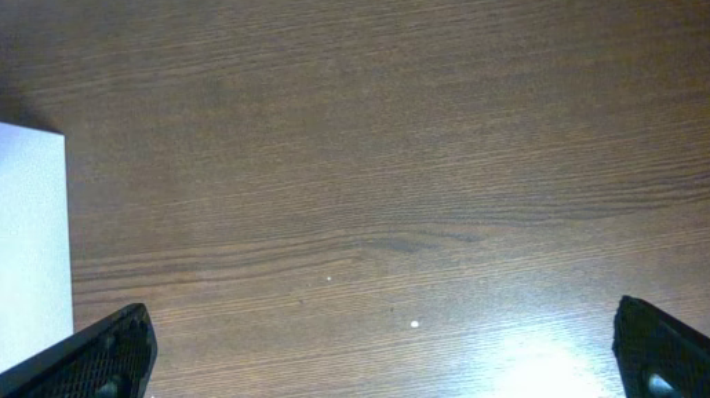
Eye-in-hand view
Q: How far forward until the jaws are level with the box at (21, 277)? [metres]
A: The box at (21, 277) is 0.172m ahead.
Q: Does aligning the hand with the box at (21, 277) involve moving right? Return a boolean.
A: False
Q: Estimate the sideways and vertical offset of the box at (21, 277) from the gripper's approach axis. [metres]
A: Shift 0.240m to the left and 0.126m down.
